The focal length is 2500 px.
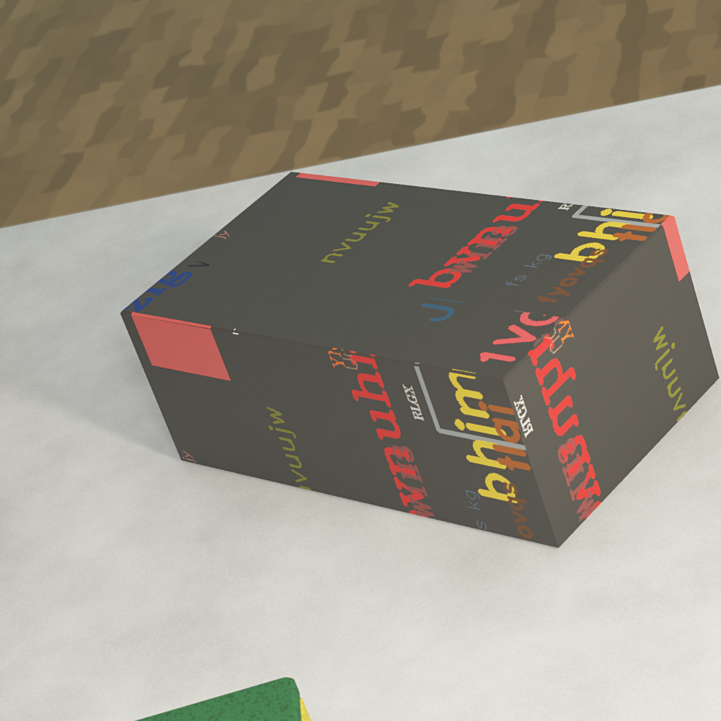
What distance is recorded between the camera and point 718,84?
7.788 ft

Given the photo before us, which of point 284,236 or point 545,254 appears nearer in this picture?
point 545,254

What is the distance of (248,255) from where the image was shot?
2.787 feet

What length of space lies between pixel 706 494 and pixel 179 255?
0.32 metres

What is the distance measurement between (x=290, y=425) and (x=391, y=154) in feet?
0.79

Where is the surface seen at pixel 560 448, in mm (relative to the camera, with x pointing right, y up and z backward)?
(61, -27, -757)

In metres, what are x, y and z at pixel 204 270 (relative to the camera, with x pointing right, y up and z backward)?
(-0.053, 0.031, -0.850)

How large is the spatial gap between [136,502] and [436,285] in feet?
0.47

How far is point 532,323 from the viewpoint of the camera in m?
0.75

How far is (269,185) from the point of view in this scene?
1042 mm

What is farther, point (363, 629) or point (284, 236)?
point (284, 236)

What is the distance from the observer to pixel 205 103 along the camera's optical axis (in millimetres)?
2711

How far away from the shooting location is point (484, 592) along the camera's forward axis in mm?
757

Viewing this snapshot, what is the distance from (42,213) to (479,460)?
188.3cm

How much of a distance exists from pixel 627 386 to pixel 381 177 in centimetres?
26.3

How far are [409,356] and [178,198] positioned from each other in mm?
320

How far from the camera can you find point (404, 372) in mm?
761

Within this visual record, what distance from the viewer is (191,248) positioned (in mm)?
1015

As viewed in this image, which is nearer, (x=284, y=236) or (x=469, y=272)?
(x=469, y=272)

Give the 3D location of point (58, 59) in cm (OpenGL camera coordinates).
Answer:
(-35.7, 35.6, -295.4)

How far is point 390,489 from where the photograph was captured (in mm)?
802
